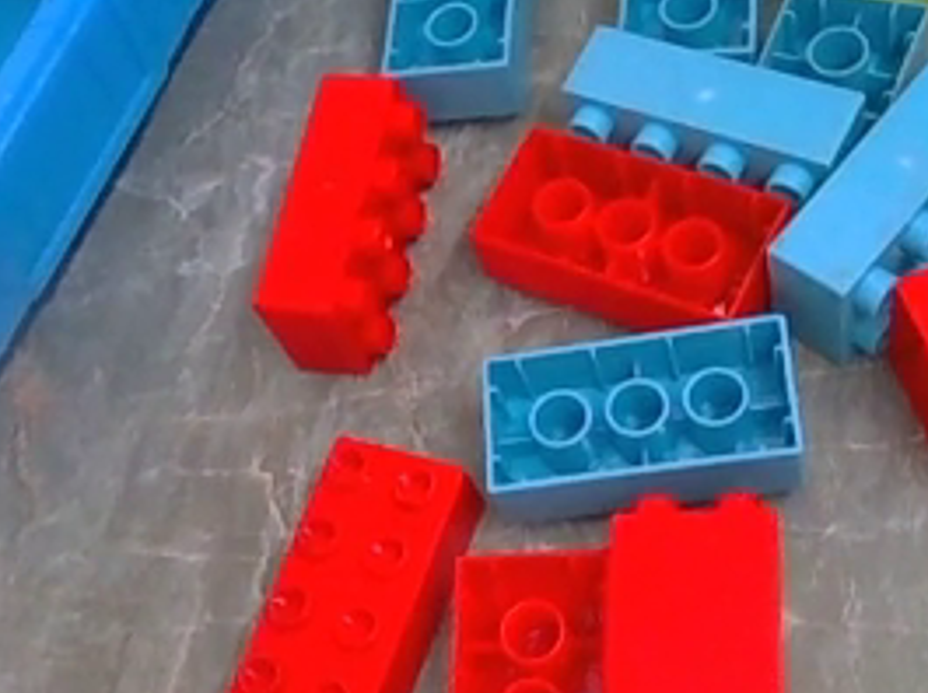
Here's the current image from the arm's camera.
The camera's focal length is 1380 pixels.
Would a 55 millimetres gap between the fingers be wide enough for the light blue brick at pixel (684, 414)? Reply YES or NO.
YES.
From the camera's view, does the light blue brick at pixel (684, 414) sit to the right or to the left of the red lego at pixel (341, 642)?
right
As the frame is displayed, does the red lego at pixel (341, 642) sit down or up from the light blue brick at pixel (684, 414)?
down
